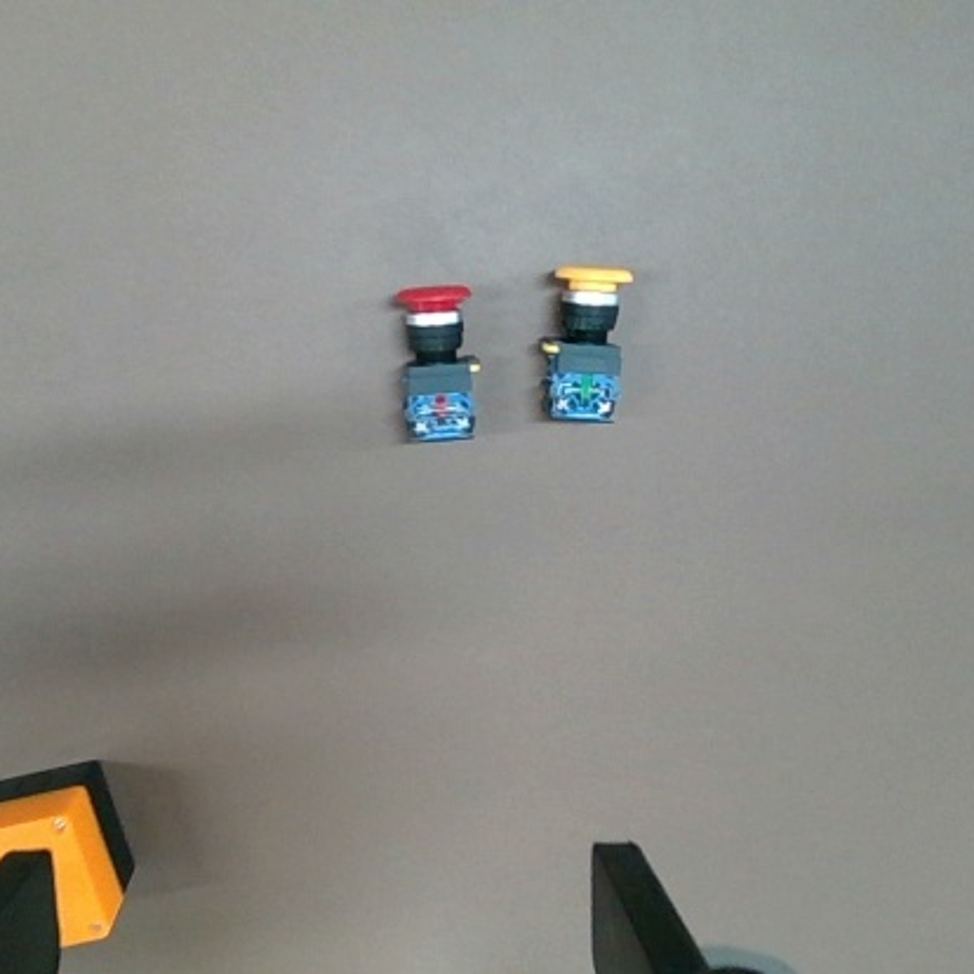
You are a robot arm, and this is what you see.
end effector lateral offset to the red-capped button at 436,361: right 4.1 cm
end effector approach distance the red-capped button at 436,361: 32.0 cm
